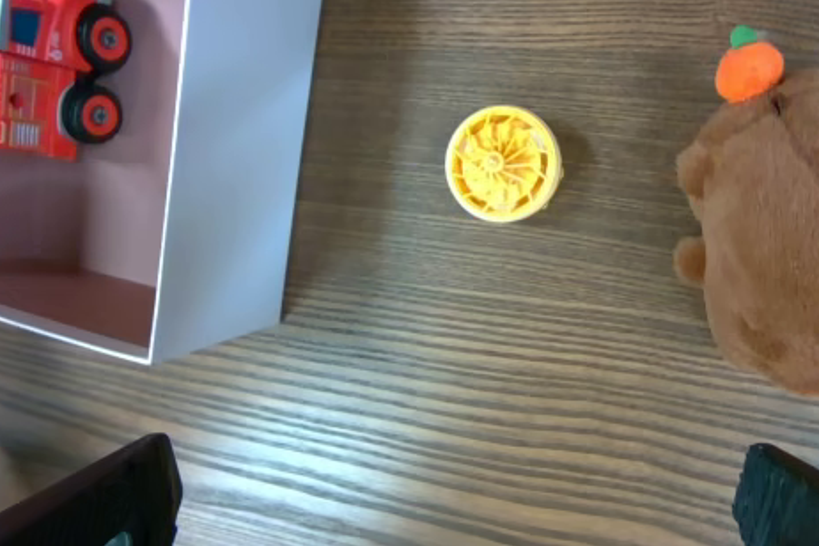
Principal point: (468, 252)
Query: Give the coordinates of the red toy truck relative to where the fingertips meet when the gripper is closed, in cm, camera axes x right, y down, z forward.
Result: (-21.8, -14.5, 19.2)
